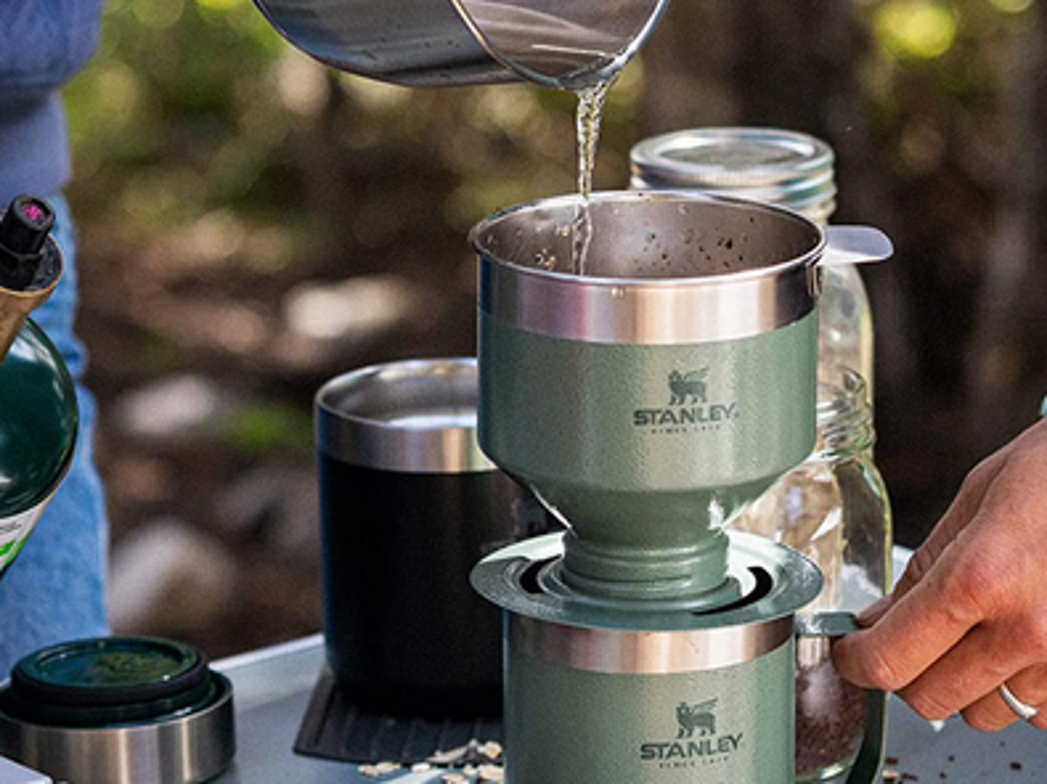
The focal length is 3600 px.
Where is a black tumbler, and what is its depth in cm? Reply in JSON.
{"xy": [412, 539], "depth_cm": 115.8}
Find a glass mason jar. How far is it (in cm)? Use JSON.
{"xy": [844, 554], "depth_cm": 116.9}
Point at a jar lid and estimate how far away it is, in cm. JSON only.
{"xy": [115, 716], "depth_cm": 110.7}
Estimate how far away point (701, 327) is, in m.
0.984
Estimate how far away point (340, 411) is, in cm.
117.7
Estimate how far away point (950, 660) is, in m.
1.048
